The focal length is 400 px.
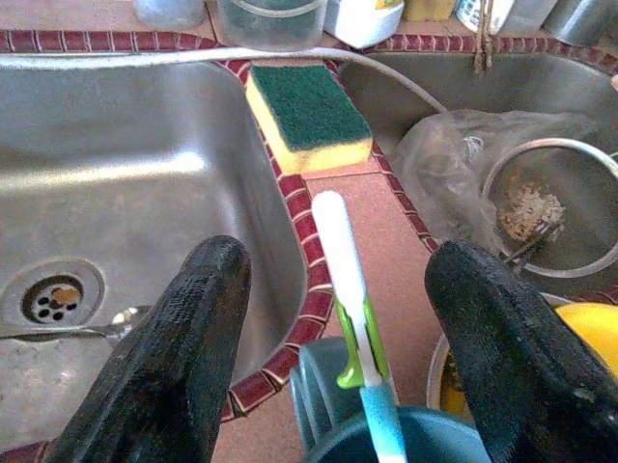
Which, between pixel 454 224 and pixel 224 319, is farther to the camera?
pixel 454 224

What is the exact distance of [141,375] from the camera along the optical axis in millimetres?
58

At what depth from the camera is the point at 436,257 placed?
102mm

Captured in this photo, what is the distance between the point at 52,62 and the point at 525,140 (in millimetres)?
510

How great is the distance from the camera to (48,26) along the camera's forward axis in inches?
13.14

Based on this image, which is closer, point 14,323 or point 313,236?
point 313,236

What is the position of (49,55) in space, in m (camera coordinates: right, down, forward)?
(-0.216, -0.143, 0.316)

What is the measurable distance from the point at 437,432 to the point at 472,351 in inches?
1.48

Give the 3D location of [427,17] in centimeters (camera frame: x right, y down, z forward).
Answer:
(13.6, -25.3, 46.2)

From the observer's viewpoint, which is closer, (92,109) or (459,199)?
(92,109)

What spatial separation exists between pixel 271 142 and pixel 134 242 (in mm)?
201

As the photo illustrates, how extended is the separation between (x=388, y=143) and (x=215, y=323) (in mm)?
435

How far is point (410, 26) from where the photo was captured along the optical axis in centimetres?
44.9

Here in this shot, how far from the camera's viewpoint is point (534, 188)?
0.505 m

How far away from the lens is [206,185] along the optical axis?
433 millimetres

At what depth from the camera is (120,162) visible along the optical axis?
42.0cm

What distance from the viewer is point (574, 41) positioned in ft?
1.655

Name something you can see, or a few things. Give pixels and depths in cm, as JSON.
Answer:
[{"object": "toothbrush", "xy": [343, 280], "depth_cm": 8.7}, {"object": "spoon", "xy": [67, 329], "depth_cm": 33.9}]
